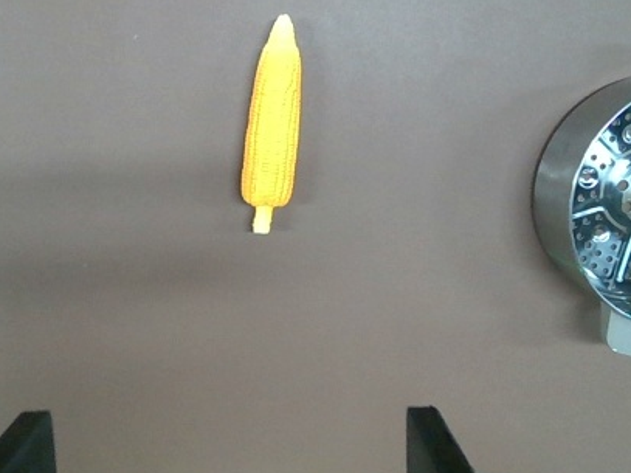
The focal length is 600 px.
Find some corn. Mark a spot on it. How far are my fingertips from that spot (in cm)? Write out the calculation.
Where the fingertips would meet: pixel (232, 416), depth: about 16.4 cm
Corn: pixel (273, 118), depth: about 56.1 cm
Forward = object depth - fingertip depth = 56.1 - 16.4 = 39.7 cm
Right of the fingertips: about 1.2 cm
Down from the fingertips: about -13.4 cm
Total distance = sqrt(forward^2 + right^2 + down^2) = sqrt(39.7^2 + 1.2^2 + (-13.4)^2) = 41.9 cm
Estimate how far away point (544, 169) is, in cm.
59.5
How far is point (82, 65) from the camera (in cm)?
59.0
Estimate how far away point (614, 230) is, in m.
0.627
